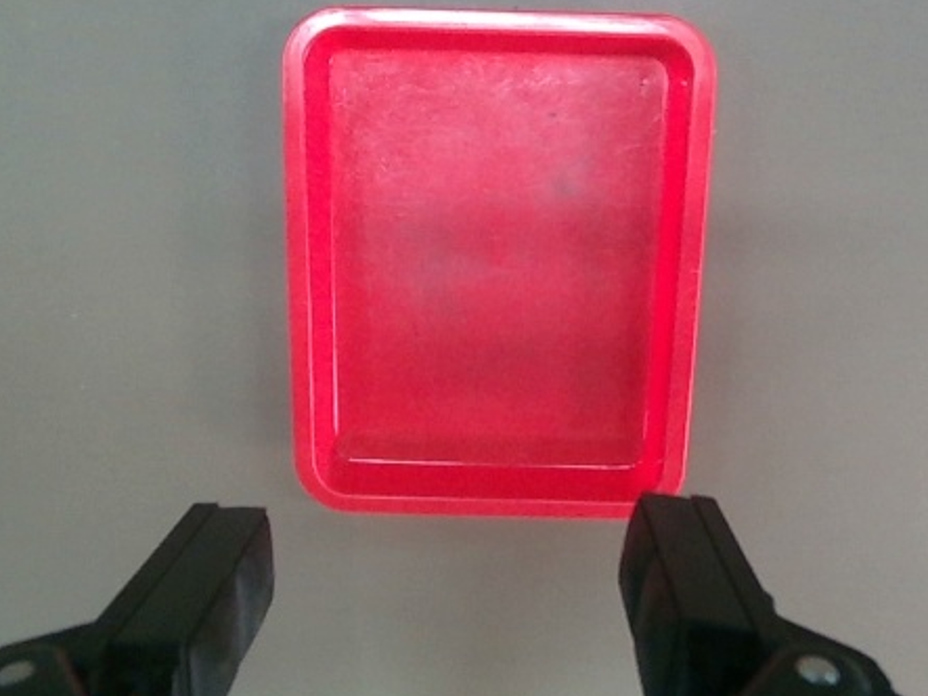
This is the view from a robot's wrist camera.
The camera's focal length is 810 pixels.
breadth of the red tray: 262 millimetres
